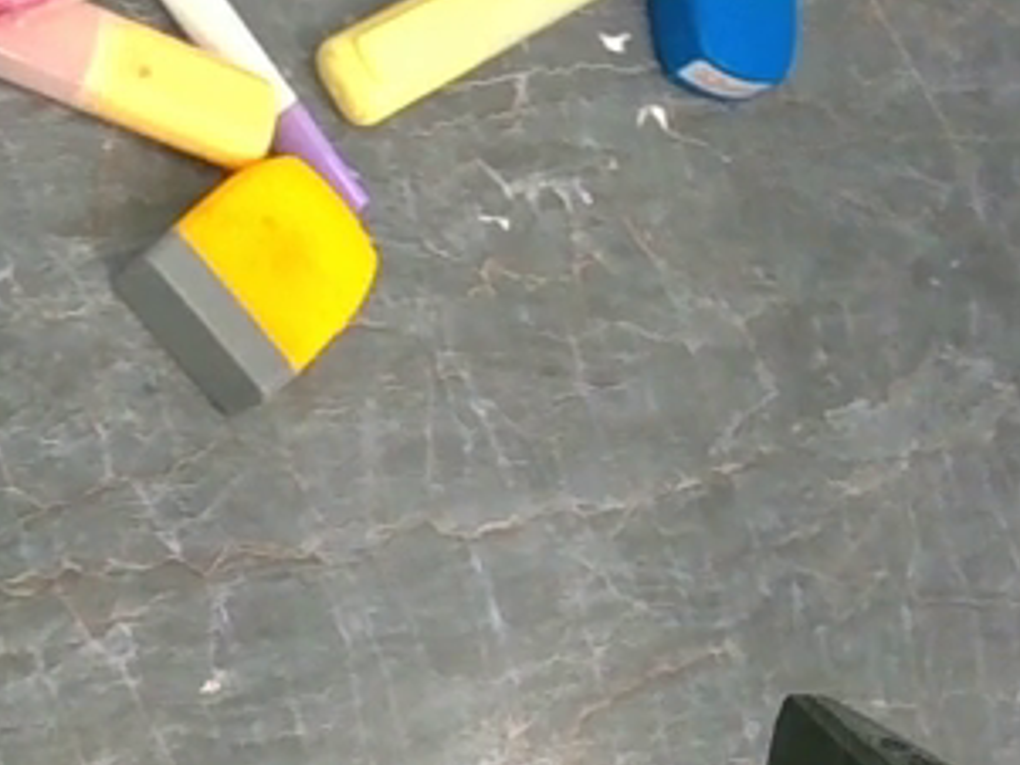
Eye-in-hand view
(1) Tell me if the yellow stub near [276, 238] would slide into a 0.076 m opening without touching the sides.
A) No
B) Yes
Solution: B
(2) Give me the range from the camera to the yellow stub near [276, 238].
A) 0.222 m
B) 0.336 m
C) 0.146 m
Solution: B
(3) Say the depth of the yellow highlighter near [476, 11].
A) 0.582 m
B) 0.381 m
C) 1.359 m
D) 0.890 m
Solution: B
